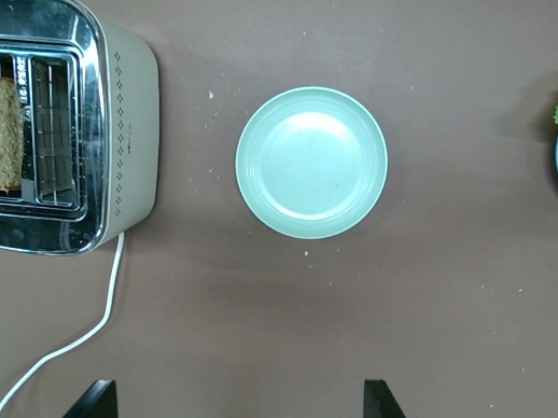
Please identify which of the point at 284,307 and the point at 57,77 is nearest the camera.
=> the point at 57,77
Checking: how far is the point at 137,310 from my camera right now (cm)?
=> roughly 62.7cm
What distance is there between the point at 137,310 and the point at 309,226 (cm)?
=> roughly 29.5cm
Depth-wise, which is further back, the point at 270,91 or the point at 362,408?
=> the point at 362,408
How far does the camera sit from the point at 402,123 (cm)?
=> roughly 56.4cm
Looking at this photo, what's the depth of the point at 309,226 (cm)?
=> roughly 58.0cm
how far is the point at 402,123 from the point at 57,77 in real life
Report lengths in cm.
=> roughly 41.4cm
